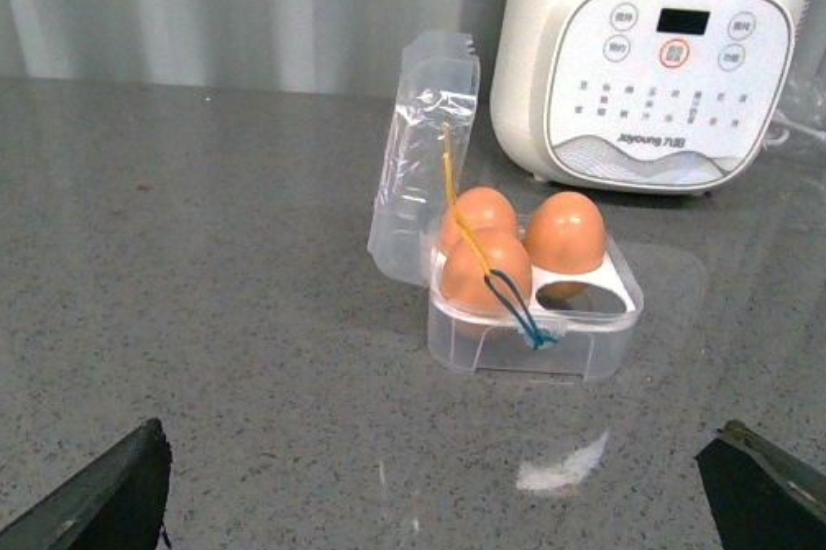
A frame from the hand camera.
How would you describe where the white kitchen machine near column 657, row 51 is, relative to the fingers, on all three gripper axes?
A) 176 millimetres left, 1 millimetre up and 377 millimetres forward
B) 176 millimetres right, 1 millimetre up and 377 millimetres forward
B
